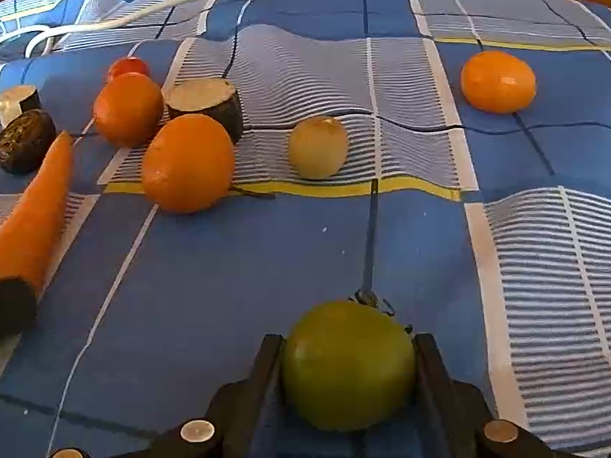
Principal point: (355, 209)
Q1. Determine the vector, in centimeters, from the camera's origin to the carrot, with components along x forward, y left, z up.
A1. (13.3, 12.1, -0.6)

